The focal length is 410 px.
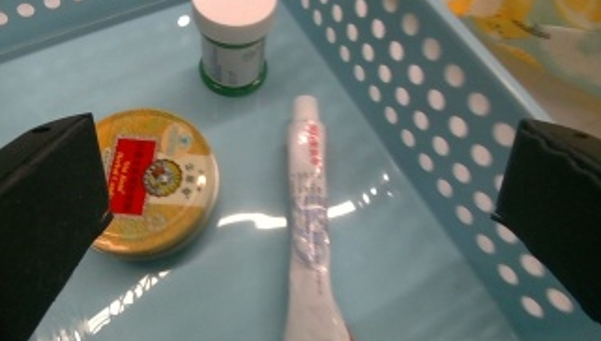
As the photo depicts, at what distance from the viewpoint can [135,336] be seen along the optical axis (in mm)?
171

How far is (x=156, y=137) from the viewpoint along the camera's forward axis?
0.613ft

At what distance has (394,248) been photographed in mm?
200

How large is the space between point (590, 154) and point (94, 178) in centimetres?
9.0

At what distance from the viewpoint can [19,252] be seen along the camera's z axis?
0.191 feet

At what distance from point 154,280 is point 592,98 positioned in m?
0.267

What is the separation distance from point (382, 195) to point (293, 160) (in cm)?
5.2

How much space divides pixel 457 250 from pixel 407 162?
0.161 ft

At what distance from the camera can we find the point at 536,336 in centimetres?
17.5

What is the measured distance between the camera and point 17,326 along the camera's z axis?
0.058m

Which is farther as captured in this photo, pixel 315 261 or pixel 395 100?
pixel 395 100

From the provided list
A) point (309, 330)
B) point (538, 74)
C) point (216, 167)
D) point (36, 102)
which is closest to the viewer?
point (309, 330)

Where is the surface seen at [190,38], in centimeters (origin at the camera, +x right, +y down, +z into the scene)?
(-6.8, -8.1, 24.6)

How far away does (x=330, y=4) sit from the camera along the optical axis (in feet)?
0.722

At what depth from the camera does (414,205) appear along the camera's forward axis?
21.1 centimetres

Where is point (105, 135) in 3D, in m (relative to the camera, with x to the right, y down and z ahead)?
(-0.091, -0.016, 0.185)

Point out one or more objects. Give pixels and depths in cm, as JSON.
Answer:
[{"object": "small white-capped jar", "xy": [234, 29], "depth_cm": 18.3}, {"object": "white tube", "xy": [309, 244], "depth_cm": 17.4}, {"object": "round yellow tin", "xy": [160, 184], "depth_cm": 17.8}]

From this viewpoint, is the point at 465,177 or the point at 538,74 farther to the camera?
the point at 538,74
